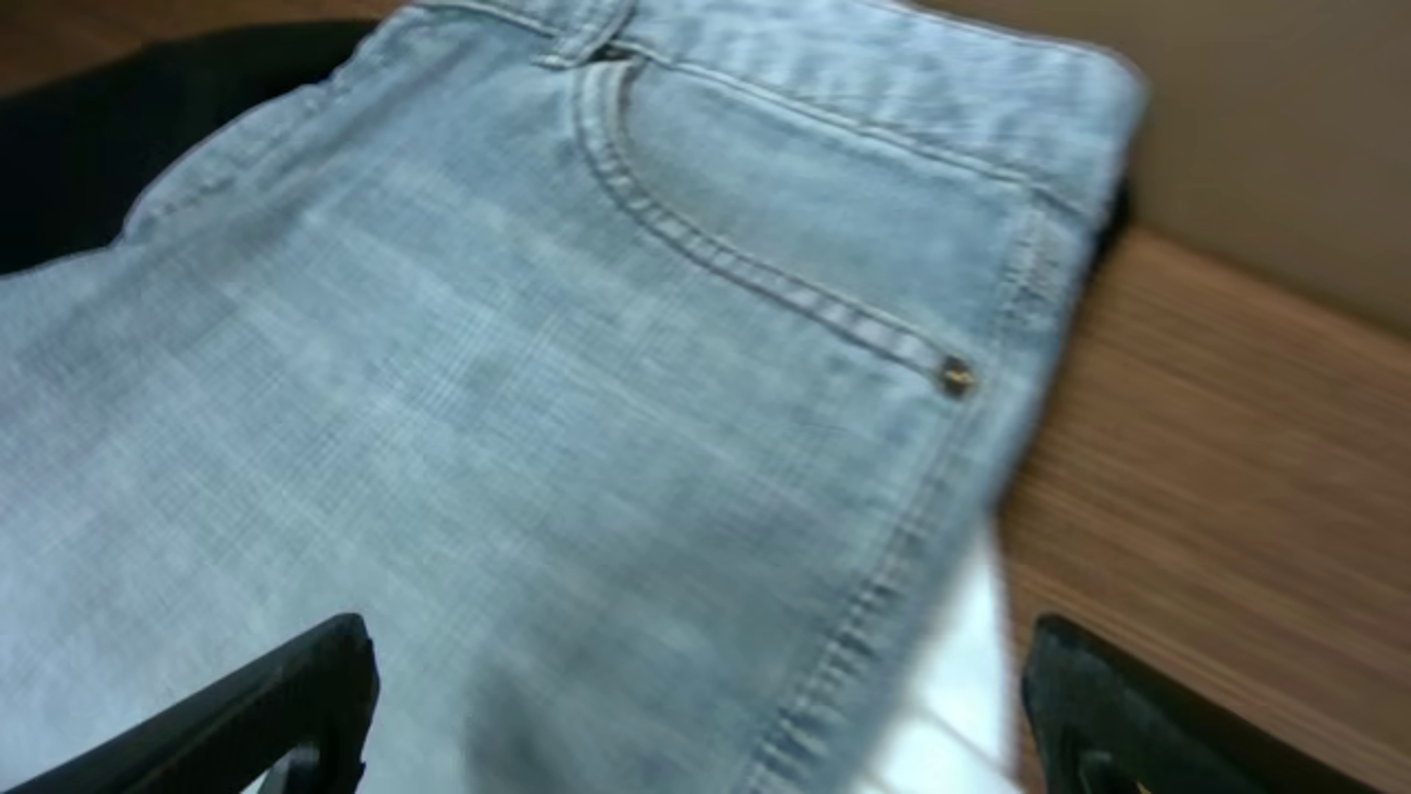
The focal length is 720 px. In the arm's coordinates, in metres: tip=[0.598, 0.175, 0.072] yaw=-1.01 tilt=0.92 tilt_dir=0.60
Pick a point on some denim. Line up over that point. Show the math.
Denim: at (541, 362)
Going straight down, the gripper lands at: (711, 681)
Error right in the picture ≈ -0.035 m
Error up in the picture ≈ 0.059 m
Picture right, in the arm's axes = (cos(yaw), sin(yaw)) = (cos(-1.01), sin(-1.01)) = (0.532, -0.847)
Picture up, in the arm's axes = (-sin(yaw), cos(yaw)) = (0.847, 0.532)
Move = error right × picture right + error up × picture up = -0.035 × (0.532, -0.847) + 0.059 × (0.847, 0.532) = (0.031, 0.061) m
Target = tip + move = (0.598, 0.175) + (0.031, 0.061) = (0.629, 0.236) m
Distance to move = √(0.031² + 0.061²) = 0.068 m
Lined up already (within 0.02 m)? 0.068 ≥ 0.02, so no
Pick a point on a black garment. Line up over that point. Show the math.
Black garment: at (95, 131)
Going straight down, the gripper lands at: (711, 681)
Error right in the picture ≈ -0.194 m
Error up in the picture ≈ 0.158 m
Picture right, in the arm's axes = (cos(yaw), sin(yaw)) = (cos(-1.01), sin(-1.01)) = (0.532, -0.847)
Picture up, in the arm's axes = (-sin(yaw), cos(yaw)) = (0.847, 0.532)
Move = error right × picture right + error up × picture up = -0.194 × (0.532, -0.847) + 0.158 × (0.847, 0.532) = (0.031, 0.248) m
Target = tip + move = (0.598, 0.175) + (0.031, 0.248) = (0.629, 0.423) m
Distance to move = √(0.031² + 0.248²) = 0.250 m
Lined up already (within 0.02 m)? 0.250 ≥ 0.02, so no
